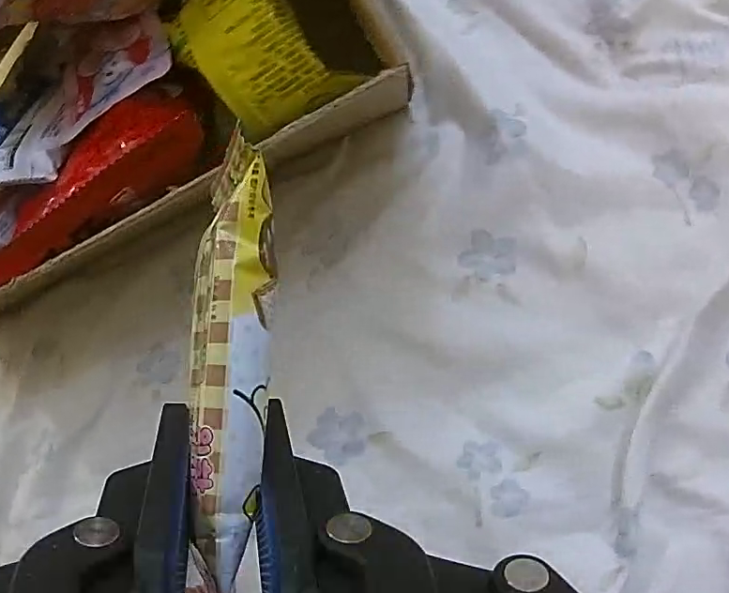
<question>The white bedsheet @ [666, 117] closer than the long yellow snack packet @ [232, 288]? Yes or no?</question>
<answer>no</answer>
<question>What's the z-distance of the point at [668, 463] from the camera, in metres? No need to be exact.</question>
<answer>0.18 metres</answer>
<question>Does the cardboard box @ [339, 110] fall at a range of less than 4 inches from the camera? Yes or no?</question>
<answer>no</answer>
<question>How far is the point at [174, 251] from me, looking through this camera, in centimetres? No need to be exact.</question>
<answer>26 centimetres</answer>
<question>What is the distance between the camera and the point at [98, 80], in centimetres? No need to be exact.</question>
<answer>22 centimetres</answer>
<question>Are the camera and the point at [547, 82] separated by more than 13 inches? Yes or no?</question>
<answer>no</answer>
